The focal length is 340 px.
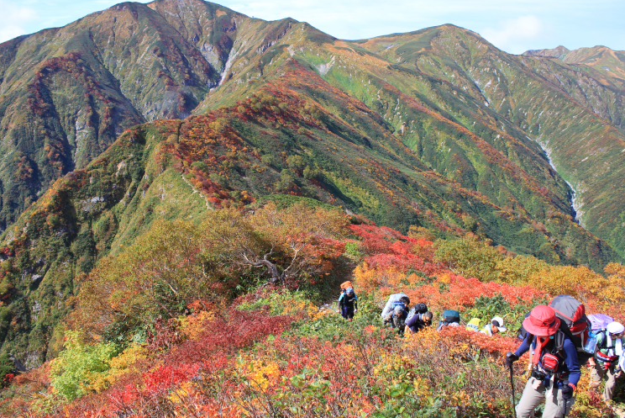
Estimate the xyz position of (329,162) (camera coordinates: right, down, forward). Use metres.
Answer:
(3.48, -9.59, 70.35)

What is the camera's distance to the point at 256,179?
164 ft

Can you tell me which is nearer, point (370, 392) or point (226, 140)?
point (370, 392)

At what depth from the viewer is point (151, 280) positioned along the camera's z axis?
47.0 feet

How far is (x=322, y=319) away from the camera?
10185 mm

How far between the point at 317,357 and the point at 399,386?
2.40 meters

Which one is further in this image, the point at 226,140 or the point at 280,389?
the point at 226,140

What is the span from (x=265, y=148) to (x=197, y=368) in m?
56.0

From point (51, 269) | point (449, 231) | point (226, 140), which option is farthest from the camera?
point (449, 231)

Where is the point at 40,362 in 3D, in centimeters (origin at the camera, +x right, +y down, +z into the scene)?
(-2921, 1648, 3610)

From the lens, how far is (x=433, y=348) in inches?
267

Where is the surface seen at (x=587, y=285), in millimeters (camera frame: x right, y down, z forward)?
(15879, 4400, 20249)

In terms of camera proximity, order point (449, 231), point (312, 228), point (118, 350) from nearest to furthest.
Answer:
point (118, 350) → point (312, 228) → point (449, 231)

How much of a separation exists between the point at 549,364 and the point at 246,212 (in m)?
29.5

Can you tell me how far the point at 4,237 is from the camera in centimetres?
4724

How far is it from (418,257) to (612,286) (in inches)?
431

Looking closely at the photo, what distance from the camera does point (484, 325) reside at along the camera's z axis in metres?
10.1

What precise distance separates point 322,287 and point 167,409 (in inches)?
415

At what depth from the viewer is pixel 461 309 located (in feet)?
37.4

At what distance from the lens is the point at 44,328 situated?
132 feet

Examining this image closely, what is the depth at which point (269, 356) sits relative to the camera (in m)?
7.44

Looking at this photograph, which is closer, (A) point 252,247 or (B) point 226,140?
(A) point 252,247

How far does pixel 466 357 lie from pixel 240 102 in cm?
7283
